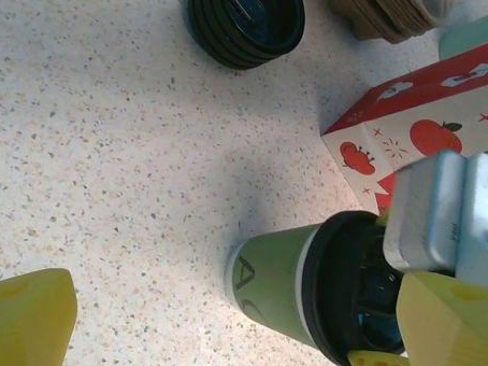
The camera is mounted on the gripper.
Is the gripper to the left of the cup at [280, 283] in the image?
Yep
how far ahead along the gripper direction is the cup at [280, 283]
11.2 centimeters
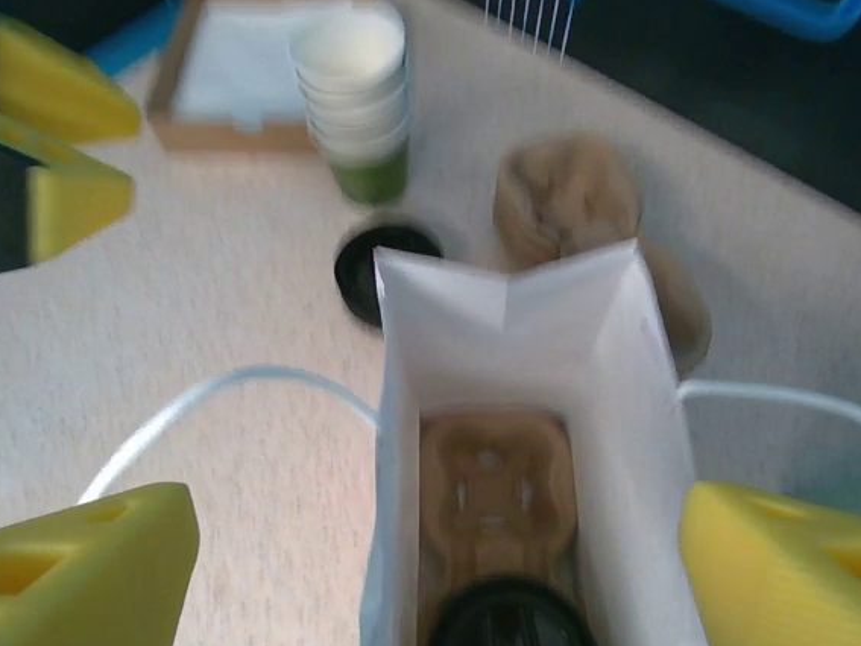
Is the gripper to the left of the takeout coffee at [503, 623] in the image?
Yep
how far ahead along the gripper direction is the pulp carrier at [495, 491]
26.3 centimeters
